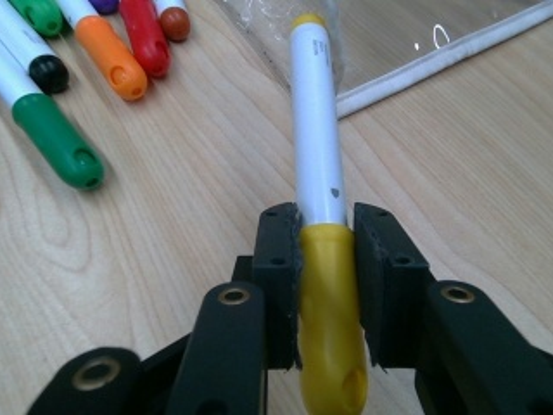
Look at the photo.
(1) Pixel x=254, y=306 or pixel x=209, y=253: which one is farther away from the camera? Reply in plain English.
Solution: I think pixel x=209, y=253.
(2) Measure the straight-line distance from pixel x=127, y=19 to pixel x=146, y=312. Reply in plain English.
Solution: Approximately 140 millimeters.
(3) Please identify which of pixel x=42, y=38 and pixel x=146, y=312 is nearest the camera. Reply in plain English.
Solution: That's pixel x=146, y=312.
